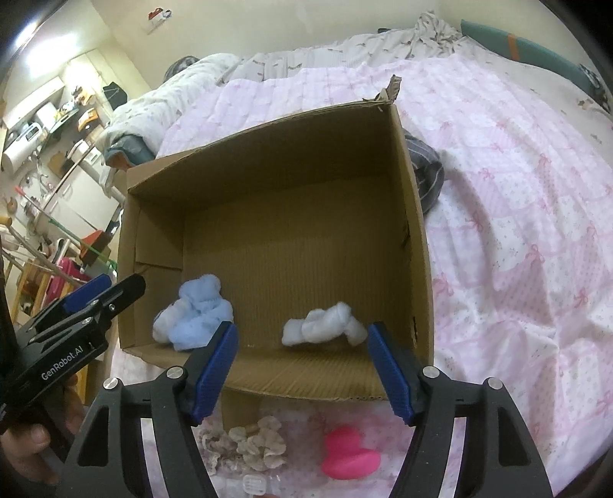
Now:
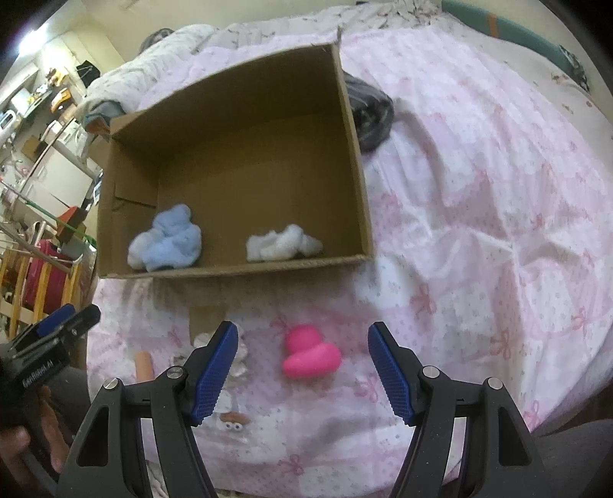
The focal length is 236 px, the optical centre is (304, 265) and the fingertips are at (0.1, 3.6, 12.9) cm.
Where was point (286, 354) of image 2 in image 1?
[324, 450]
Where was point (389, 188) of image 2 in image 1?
[440, 271]
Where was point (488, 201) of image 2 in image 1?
[538, 284]
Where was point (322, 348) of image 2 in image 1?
[362, 448]
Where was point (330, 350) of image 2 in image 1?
[369, 450]
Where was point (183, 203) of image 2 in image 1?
[212, 273]
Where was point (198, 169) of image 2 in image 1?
[228, 233]
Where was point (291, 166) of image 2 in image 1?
[336, 237]
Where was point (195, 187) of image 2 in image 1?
[225, 254]
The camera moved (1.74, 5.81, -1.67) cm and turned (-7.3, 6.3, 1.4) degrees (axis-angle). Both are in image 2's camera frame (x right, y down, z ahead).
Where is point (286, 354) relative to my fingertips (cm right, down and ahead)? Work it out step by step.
Match in image 1: (324, 450)
Lens distortion: too large to triangulate
Estimated depth ≈ 19.2 cm
Right of the camera ≈ -1.6 cm
Down from the camera ≈ 7.6 cm
Offset = (right, down, depth) - fingertips = (-1.6, 7.6, 19.2) - (0.1, 3.6, 12.9) = (-1.7, 4.0, 6.3) cm
Between the fingers? no
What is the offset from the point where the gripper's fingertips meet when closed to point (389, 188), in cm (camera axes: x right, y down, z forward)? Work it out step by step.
Match in image 1: (440, 271)
Lens distortion: too large to triangulate
Estimated depth ≈ 23.0 cm
Right of the camera ≈ 9.0 cm
Down from the camera ≈ -8.2 cm
Offset = (right, down, depth) - fingertips = (9.0, -8.2, 23.0) - (0.1, 3.6, 12.9) = (8.9, -11.8, 10.1) cm
Between the fingers? no
